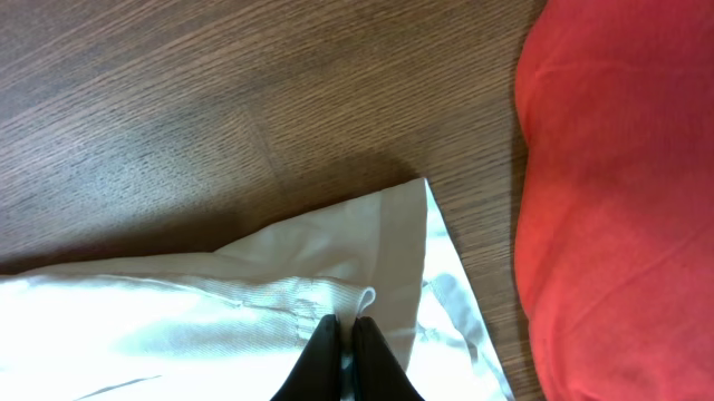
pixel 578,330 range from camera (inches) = 8.6
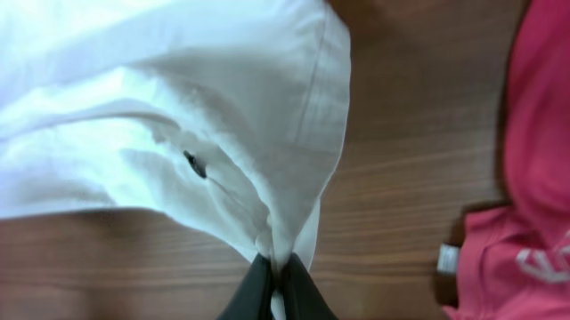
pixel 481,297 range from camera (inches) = 10.8
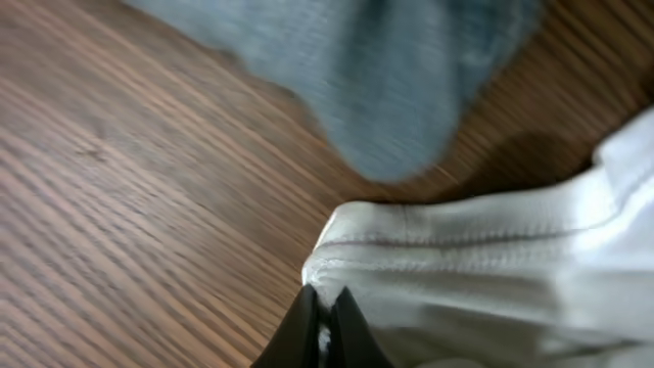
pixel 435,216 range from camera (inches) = 3.8
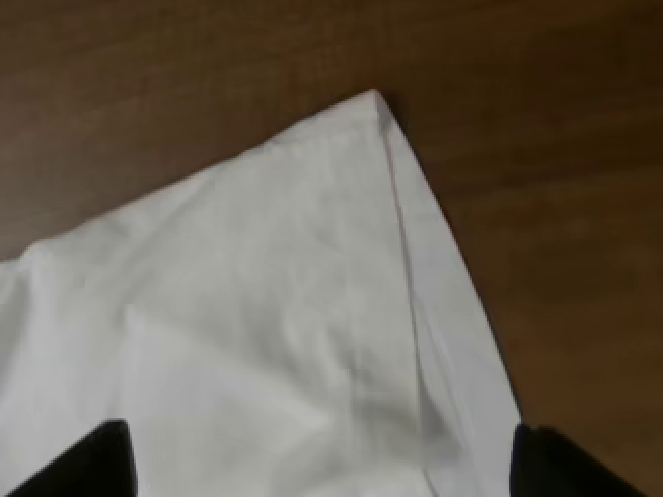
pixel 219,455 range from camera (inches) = 11.2
